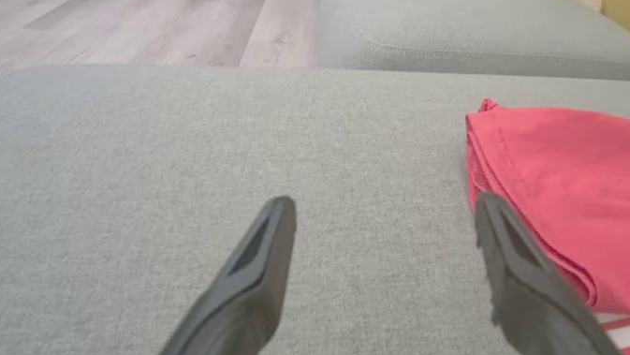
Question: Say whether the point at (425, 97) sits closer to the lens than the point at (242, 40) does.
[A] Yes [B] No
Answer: [A]

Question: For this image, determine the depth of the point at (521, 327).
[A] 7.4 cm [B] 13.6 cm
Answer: [A]

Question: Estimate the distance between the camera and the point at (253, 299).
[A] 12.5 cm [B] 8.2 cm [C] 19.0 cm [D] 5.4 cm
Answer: [B]

